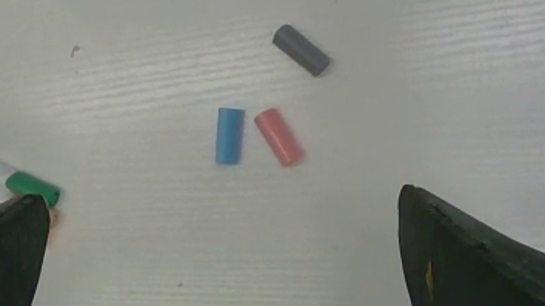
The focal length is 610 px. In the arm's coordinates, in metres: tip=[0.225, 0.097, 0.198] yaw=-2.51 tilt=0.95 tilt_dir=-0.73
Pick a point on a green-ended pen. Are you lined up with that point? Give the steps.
Green-ended pen: at (17, 180)
Going straight down, the gripper lands at: (327, 177)
Error right in the image ~ -0.181 m
Error up in the image ~ -0.002 m
Image right, in the arm's axes = (cos(yaw), sin(yaw)) = (cos(-2.51), sin(-2.51)) = (-0.807, -0.590)
Image up, in the arm's axes = (-sin(yaw), cos(yaw)) = (0.590, -0.807)
Move = error right * image right + error up * image up = -0.181 * (-0.807, -0.590) + (-0.002) * (0.590, -0.807) = (0.145, 0.108) m
Target = tip + move = (0.225, 0.097) + (0.145, 0.108) = (0.370, 0.205) m
Distance to move = sqrt(0.145**2 + 0.108**2) = 0.181 m
Lined up (within 0.02 m)? 0.181 >= 0.02, so no
